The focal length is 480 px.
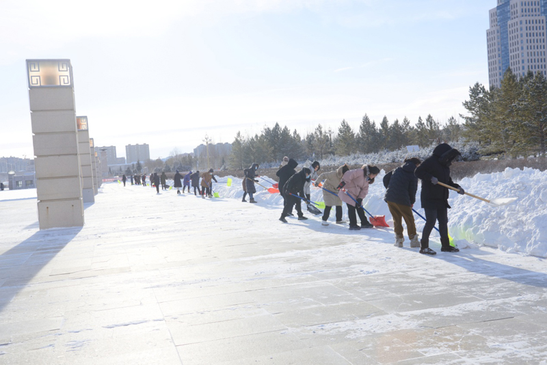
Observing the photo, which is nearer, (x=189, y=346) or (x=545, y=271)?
(x=189, y=346)

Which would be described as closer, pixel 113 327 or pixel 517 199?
pixel 113 327

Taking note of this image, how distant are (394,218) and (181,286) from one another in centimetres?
394

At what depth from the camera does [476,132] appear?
51594 millimetres

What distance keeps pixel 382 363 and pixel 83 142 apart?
2908 centimetres

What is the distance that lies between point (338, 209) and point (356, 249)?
11.5 feet

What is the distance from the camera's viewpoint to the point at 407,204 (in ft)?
25.2

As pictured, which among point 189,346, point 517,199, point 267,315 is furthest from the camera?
point 517,199

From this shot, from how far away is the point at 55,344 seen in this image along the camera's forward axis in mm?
3926

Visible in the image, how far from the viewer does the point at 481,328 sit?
12.7 ft

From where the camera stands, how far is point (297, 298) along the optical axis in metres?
5.00

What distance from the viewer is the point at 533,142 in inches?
1633

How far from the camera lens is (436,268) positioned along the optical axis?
20.2ft

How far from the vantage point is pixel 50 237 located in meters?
11.1

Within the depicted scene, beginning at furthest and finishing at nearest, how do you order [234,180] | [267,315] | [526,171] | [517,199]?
[234,180] → [526,171] → [517,199] → [267,315]

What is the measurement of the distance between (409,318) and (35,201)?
27.8 metres

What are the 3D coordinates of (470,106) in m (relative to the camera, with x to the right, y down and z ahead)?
(24.08, -9.22, 58.03)

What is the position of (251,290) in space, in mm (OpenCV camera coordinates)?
(-255, 1234, 5449)

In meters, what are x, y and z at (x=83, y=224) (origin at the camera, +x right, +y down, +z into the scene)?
(-5.38, 1.19, 13.45)

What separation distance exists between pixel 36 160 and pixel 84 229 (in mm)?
2519

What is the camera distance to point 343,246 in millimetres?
8078

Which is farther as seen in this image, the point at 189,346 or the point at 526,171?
the point at 526,171

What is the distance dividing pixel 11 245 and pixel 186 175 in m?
20.7
